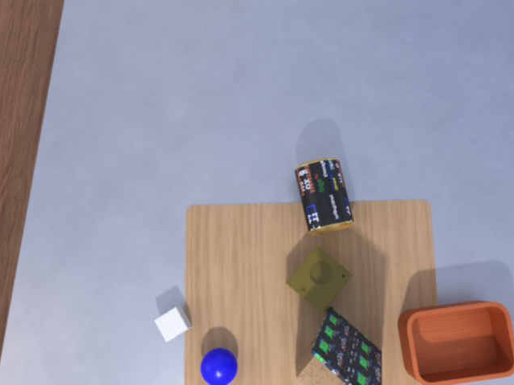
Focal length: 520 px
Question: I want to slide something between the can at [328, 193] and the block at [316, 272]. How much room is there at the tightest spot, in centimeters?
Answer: 1.8

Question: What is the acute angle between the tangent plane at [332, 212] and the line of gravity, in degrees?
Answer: 84

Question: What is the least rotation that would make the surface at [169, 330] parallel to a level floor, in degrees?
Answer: 0

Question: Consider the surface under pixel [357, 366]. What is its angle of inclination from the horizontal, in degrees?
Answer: 74

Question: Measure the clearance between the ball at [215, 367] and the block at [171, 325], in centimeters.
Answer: 4.7

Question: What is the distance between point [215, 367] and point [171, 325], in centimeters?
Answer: 9.5

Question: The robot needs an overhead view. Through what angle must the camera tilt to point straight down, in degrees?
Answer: 11

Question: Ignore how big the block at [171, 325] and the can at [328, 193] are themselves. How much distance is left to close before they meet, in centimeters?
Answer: 23.5

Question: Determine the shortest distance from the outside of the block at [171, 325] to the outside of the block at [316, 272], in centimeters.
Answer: 16.5

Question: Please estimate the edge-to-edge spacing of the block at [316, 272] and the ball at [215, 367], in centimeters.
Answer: 13.4

